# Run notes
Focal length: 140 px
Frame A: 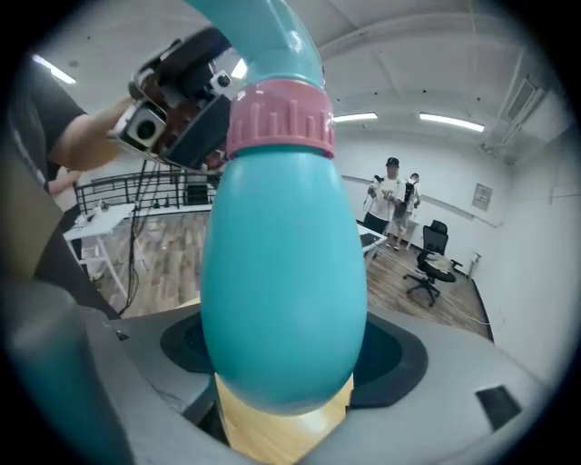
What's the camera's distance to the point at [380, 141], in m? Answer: 3.66 metres
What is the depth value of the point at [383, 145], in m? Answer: 3.64 metres
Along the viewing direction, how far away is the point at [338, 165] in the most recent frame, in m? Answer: 5.28 metres
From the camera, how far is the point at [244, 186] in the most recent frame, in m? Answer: 0.10 metres
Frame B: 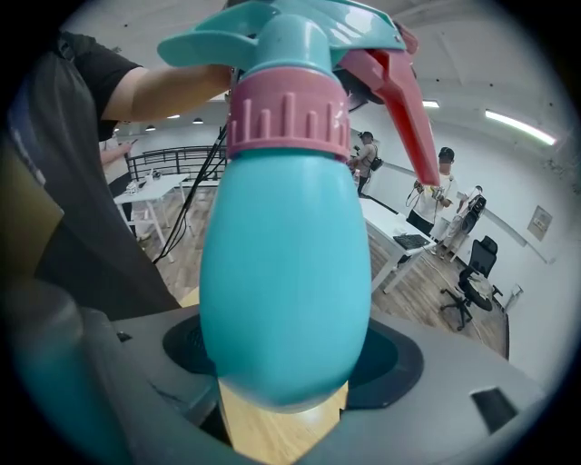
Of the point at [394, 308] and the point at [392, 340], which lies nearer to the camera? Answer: the point at [392, 340]
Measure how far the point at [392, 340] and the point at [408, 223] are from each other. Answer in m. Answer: 1.62 metres
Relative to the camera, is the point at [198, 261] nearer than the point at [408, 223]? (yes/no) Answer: no
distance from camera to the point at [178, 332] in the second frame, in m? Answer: 0.08 metres
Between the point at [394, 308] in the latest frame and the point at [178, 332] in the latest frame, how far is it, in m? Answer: 1.90 metres
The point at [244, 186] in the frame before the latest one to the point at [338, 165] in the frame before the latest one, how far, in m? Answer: 6.24 metres
